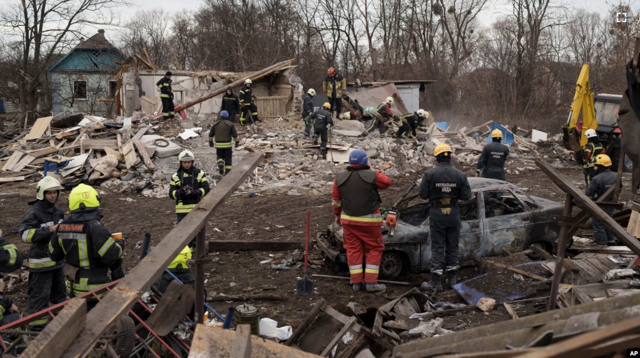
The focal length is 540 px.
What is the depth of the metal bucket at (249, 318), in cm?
505.5
